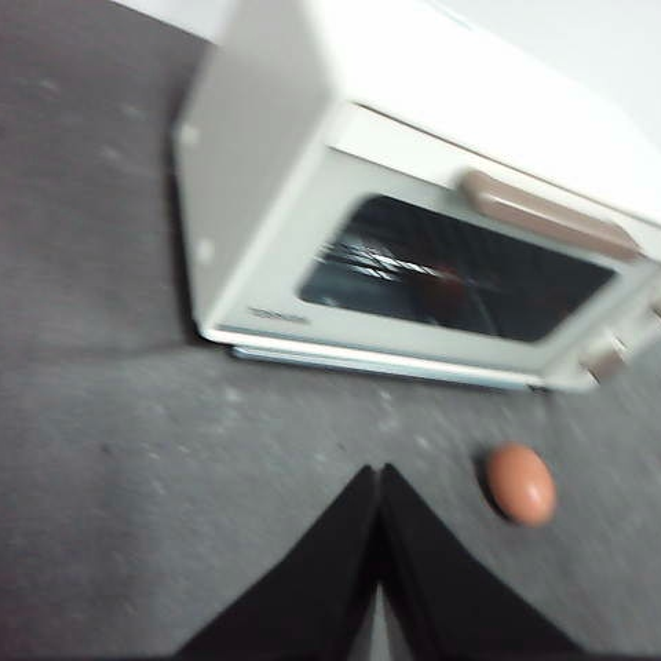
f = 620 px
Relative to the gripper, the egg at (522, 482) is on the right.
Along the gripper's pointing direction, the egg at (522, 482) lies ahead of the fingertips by 0.275 m.
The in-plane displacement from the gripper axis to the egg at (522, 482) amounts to 0.101 m to the right and 0.186 m down.
